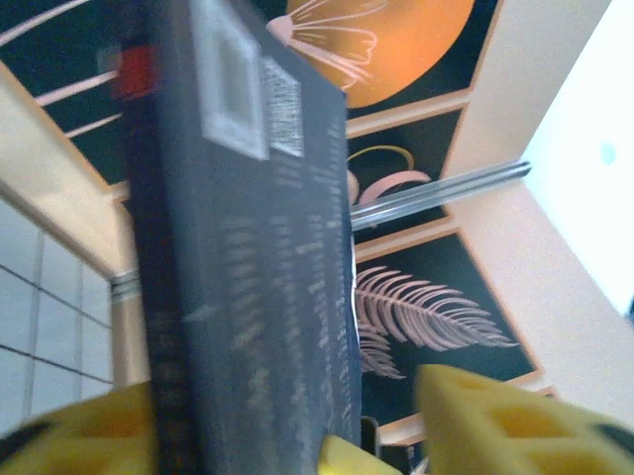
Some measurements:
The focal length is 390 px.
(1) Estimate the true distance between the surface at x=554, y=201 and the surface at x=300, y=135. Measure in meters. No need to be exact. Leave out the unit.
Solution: 0.92
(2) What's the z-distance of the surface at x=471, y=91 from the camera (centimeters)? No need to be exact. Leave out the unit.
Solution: 66
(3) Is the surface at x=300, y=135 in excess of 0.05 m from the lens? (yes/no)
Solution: Yes
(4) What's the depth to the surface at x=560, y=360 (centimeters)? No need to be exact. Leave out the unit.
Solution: 70
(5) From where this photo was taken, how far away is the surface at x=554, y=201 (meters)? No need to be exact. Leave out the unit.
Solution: 0.85
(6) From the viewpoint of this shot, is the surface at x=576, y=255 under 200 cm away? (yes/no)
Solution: Yes
